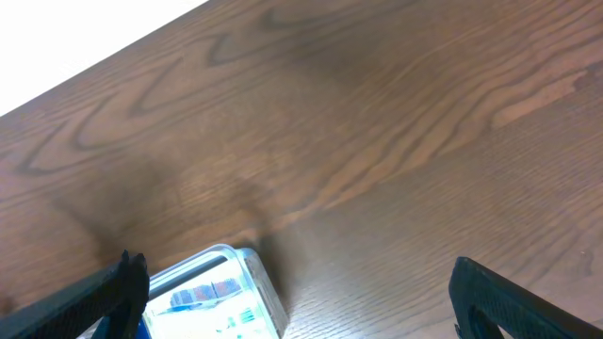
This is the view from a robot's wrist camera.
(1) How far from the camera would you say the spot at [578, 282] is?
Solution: Somewhere near 32.2 cm.
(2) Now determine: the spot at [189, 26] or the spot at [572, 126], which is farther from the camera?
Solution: It's the spot at [189, 26].
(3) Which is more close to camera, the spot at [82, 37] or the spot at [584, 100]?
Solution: Looks like the spot at [584, 100].
